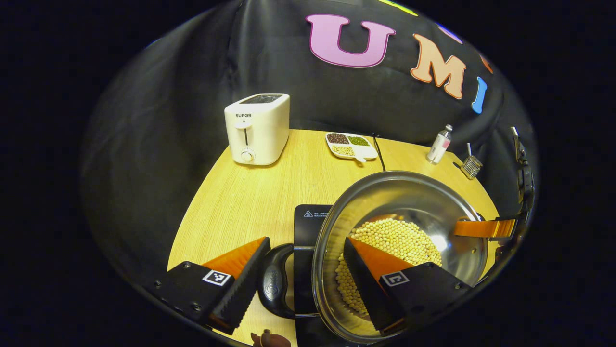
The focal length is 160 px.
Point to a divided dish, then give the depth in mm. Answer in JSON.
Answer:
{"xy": [350, 145], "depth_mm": 464}

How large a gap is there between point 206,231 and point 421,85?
2.732ft

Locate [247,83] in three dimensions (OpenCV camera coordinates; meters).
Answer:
(-0.227, -0.397, 0.440)

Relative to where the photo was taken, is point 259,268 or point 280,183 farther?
point 280,183

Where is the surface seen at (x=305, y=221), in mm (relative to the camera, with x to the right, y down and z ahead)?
(-4, 72, 211)

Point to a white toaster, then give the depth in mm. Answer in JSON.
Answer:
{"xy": [256, 128], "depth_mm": 299}

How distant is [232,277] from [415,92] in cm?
73.6

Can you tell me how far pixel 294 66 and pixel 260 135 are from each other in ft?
1.235

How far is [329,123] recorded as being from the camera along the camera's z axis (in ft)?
1.956

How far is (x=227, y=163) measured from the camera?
0.380m

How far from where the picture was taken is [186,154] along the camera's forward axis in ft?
1.098

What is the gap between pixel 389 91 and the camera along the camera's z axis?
446 millimetres

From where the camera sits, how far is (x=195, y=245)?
19.2 cm

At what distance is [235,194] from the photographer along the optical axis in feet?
0.980

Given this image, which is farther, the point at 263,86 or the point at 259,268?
the point at 263,86

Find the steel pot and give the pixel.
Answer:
(409, 193)

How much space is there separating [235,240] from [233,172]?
0.199 metres

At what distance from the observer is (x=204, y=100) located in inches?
13.80

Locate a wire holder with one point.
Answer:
(471, 166)

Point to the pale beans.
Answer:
(402,241)

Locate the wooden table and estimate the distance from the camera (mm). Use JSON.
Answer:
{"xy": [250, 197], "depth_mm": 298}

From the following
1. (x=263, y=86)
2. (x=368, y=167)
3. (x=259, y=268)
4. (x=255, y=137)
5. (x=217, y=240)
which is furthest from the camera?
(x=263, y=86)

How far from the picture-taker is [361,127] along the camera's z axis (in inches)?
23.03
